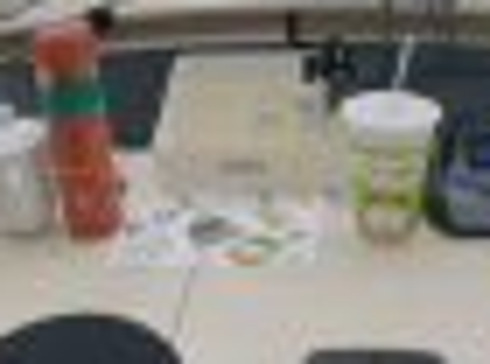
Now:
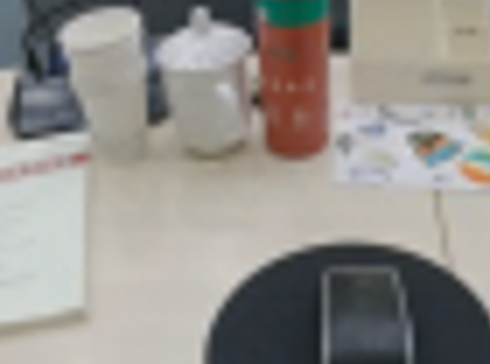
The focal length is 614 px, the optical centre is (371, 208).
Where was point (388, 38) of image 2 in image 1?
[199, 131]
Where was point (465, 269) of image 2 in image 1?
[184, 341]
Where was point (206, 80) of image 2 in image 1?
[5, 165]
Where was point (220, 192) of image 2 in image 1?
[16, 266]
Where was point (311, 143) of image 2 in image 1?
[100, 227]
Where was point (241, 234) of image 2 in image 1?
[15, 300]
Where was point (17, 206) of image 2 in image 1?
out of view
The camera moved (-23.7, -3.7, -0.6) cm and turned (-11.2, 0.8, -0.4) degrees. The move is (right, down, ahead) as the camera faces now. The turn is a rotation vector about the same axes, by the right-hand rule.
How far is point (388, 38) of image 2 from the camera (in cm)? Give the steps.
Match in image 1: (199, 131)
Lens distortion: too large to triangulate
Depth: about 67.5 cm
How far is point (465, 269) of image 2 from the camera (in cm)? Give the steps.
Match in image 1: (184, 341)
Lens distortion: too large to triangulate
Depth: about 50.1 cm
